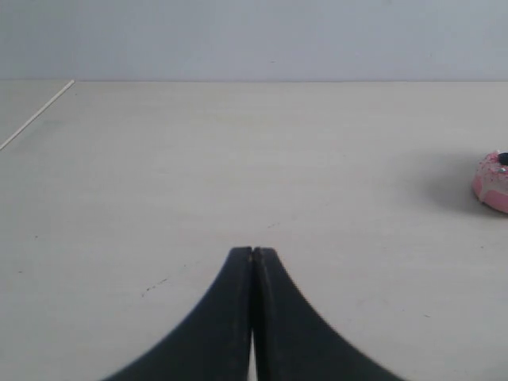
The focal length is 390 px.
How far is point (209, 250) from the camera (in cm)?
35.3
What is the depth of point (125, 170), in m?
0.464
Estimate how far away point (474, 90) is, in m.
0.600
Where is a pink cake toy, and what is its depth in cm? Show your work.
Location: (492, 180)
Endpoints: (489, 154), (489, 206)
Size in pixels = 206 − 154 = 52 px
Physical size ≈ 5.0 cm
Depth = focal length × physical size ÷ size in pixels = 390 × 5.0 ÷ 52 = 37.5 cm
